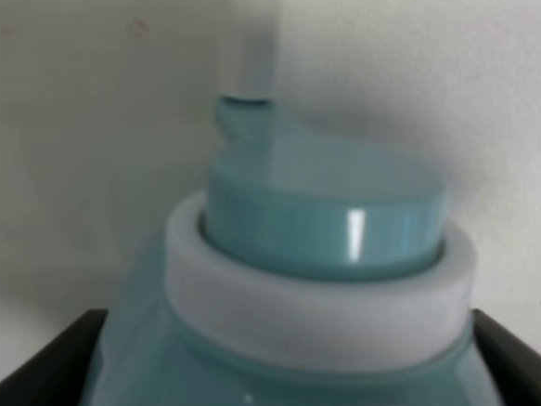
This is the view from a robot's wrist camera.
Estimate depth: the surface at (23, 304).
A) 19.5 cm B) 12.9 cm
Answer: B
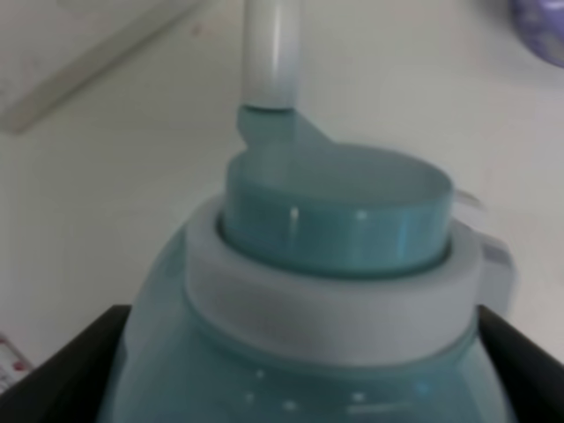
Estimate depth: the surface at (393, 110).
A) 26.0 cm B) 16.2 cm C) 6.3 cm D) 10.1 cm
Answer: A
